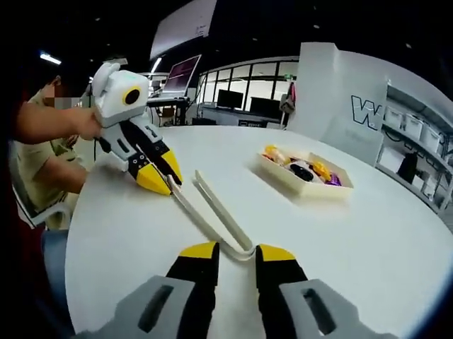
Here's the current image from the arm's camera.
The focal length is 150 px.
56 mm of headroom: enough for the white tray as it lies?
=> yes
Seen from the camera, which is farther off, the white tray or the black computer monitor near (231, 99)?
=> the black computer monitor
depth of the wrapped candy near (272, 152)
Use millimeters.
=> 308 mm
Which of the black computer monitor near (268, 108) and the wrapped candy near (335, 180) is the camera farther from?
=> the black computer monitor
